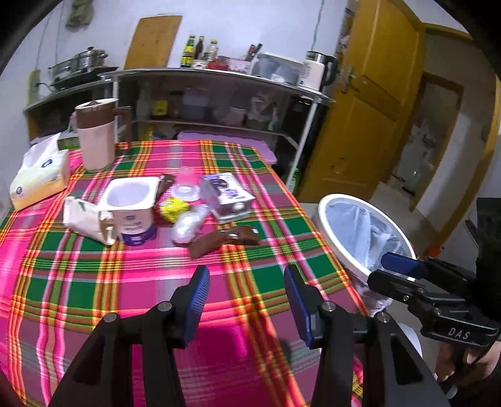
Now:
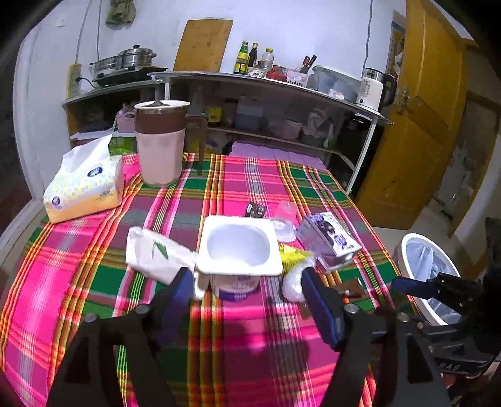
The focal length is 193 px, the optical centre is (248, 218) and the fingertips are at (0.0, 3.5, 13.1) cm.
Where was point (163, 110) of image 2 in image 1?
[96, 107]
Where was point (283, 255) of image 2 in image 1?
[171, 205]
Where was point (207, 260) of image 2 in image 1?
[104, 205]
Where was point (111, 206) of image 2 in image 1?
[59, 190]
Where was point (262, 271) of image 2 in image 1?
[136, 207]
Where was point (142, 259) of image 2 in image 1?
[72, 216]
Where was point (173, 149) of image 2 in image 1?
[105, 138]
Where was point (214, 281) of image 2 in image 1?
[117, 228]
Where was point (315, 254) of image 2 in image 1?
[208, 207]
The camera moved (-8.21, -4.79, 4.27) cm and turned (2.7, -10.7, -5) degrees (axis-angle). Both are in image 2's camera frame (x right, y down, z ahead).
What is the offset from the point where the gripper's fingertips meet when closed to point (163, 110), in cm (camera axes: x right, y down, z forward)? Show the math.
Same point in image 1: (96, 107)
Lens distortion: too large to triangulate
Depth ~ 22.0 cm
Right of the camera ~ -11.9 cm
Down from the camera ~ -15.2 cm
From the fingertips = (right, down, depth) - fingertips = (-11.9, -15.2, 22.0) - (0.0, 3.5, 13.1) = (-11.9, -18.7, 8.9) cm
Would closing now pinch that exact spot? no
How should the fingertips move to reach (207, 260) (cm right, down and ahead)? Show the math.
Same point in image 1: (104, 205)
Lens distortion: too large to triangulate
Depth ~ 13.5 cm
Right of the camera = (x - centre x) * depth / focal length = (207 - 248) * 13.5 / 193 = -2.9 cm
Down from the camera = (y - centre y) * depth / focal length = (260 - 218) * 13.5 / 193 = 2.9 cm
From the fingertips = (right, down, depth) - fingertips = (-2.9, 2.9, 13.5) - (0.0, 3.5, 13.1) = (-2.9, -0.6, 0.4) cm
Would closing now pinch that exact spot? maybe
